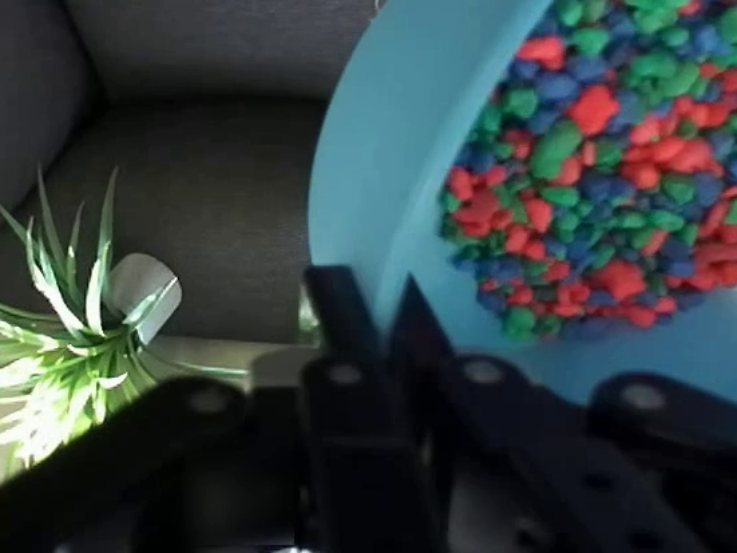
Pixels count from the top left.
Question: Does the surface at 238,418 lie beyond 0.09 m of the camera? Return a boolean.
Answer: True

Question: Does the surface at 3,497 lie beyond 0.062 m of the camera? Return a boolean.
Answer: True

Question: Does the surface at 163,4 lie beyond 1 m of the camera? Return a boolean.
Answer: True

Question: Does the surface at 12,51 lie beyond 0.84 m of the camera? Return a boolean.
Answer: True

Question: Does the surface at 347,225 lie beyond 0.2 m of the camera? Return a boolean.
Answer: False

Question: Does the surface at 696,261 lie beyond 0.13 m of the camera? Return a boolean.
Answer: True

